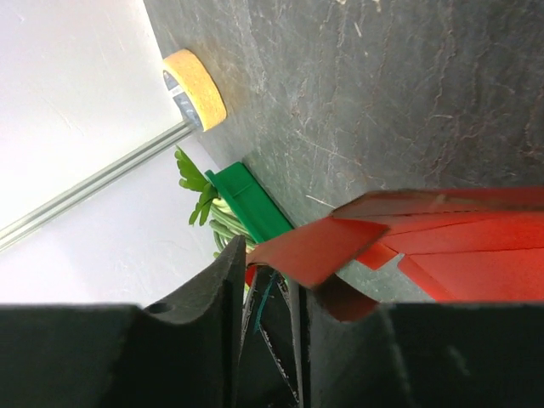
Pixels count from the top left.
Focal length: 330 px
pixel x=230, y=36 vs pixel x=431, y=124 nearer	pixel x=431, y=124
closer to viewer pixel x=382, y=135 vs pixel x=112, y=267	pixel x=382, y=135
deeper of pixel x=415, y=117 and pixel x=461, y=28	pixel x=415, y=117
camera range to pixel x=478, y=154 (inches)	6
